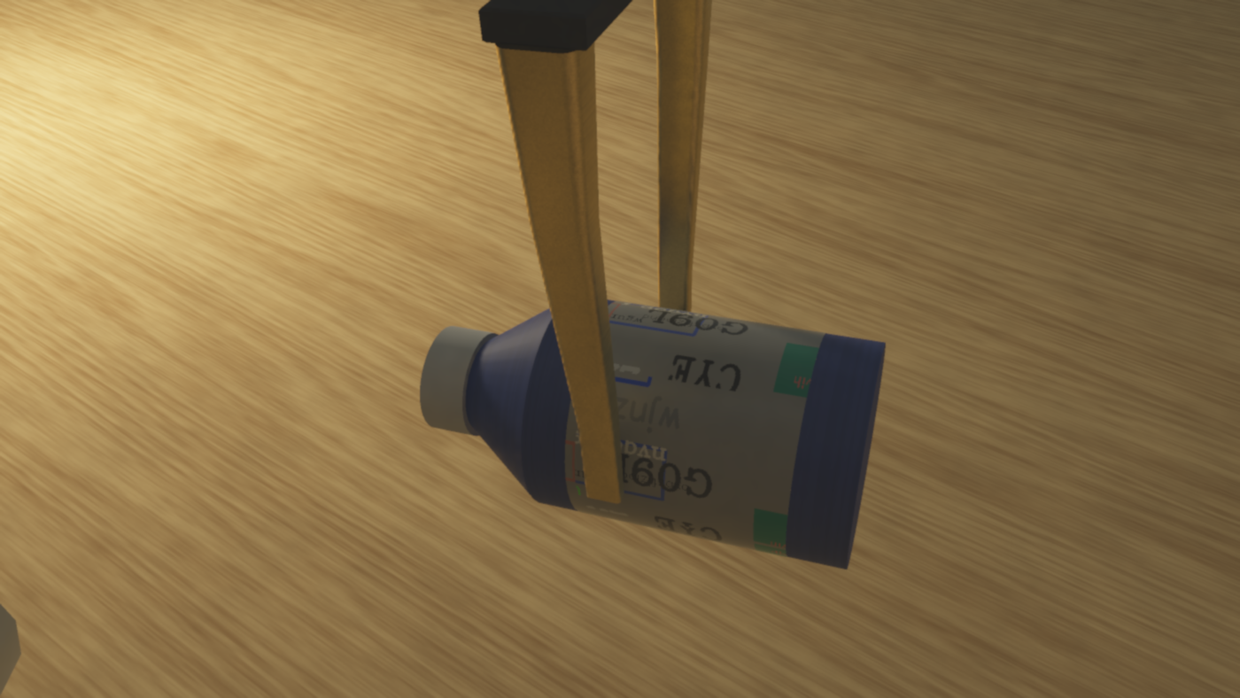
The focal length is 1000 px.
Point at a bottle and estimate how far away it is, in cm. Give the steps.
Location: (686, 422)
Edges: (627, 522), (663, 307)
Size in the image = √((663 − 627)² + (522 − 307)²) = 218 px
Actual size ≈ 5.6 cm
Depth = focal length × actual size ÷ size in the image = 1000 × 5.6 ÷ 218 = 25.7 cm
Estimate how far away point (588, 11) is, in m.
0.161
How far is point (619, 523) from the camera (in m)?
0.690
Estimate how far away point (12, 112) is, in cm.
117.2
